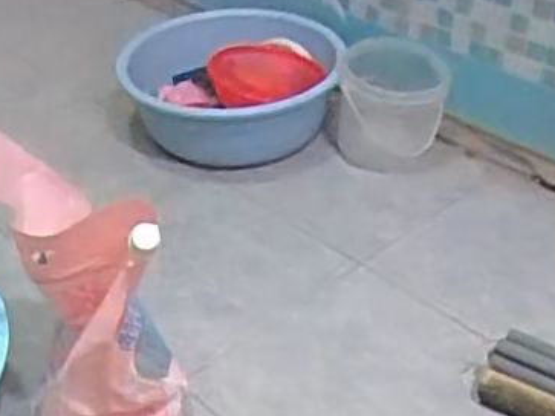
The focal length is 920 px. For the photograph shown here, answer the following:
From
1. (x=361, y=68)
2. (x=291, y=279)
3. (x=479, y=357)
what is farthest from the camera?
(x=361, y=68)

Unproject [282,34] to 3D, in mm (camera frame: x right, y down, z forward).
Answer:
(8, -298, 1579)

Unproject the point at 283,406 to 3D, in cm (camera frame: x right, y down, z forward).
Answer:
(0.7, 21.4, 99.7)

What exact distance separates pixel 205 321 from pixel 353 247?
9.77 inches

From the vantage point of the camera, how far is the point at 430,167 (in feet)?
4.511

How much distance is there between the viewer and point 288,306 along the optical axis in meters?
1.135

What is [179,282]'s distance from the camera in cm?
114.5

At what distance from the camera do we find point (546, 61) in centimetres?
125.0

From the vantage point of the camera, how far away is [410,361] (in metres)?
1.056

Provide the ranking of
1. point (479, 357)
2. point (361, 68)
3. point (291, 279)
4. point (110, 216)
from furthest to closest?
point (361, 68), point (291, 279), point (479, 357), point (110, 216)

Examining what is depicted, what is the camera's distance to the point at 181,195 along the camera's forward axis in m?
1.346

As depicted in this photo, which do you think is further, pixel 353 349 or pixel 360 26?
pixel 360 26

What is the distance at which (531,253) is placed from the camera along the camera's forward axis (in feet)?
4.003

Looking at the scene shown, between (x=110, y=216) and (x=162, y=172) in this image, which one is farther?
(x=162, y=172)

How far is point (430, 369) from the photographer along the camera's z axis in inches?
41.09

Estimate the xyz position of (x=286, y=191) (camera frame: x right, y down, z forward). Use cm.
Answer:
(1.3, -2.3, 134.3)

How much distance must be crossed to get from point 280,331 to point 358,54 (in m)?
0.487

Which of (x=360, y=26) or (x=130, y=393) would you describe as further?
(x=360, y=26)

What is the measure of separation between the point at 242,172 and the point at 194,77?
309mm

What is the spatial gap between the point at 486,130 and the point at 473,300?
0.296 metres

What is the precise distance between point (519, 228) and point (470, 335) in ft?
0.771

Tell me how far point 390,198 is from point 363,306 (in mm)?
230

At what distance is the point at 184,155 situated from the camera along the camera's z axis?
139.6cm
